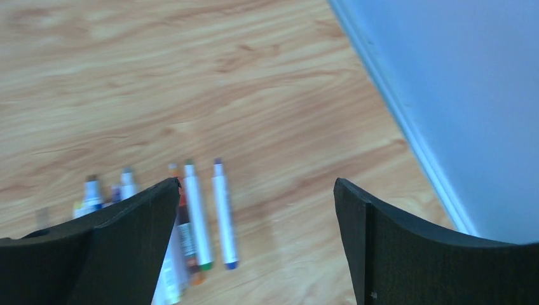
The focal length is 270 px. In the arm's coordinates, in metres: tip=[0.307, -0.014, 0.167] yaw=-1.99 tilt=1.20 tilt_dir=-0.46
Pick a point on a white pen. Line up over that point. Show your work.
White pen: pixel (229, 252)
Spot straight below the gripper: (245, 214)
Offset right in the picture ≈ -0.015 m
Offset up in the picture ≈ -0.038 m
Picture right, in the arm's axes = (cos(yaw), sin(yaw)) = (cos(-1.99), sin(-1.99)) = (-0.407, -0.913)
Picture up, in the arm's axes = (-sin(yaw), cos(yaw)) = (0.913, -0.407)
Move = offset right × picture right + offset up × picture up = -0.015 × (-0.407, -0.913) + (-0.038) × (0.913, -0.407) = (-0.029, 0.029) m
Target = tip + move = (0.307, -0.014) + (-0.029, 0.029) = (0.278, 0.015) m
Length of the move = √((-0.029)² + 0.029²) = 0.041 m
Already lined up (within 0.02 m)? 0.041 ≥ 0.02, so no
